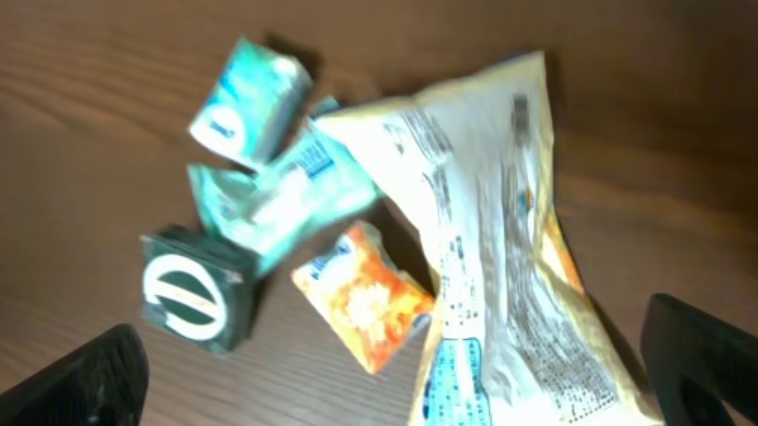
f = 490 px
Would the hand remain short of the packet at pixel column 367, row 297 following a 20 centimetres forward move along its axis? True or false? False
Where does the packet at pixel column 367, row 297 sit laterally compared with the fingertips? 0.6 centimetres left, roughly.
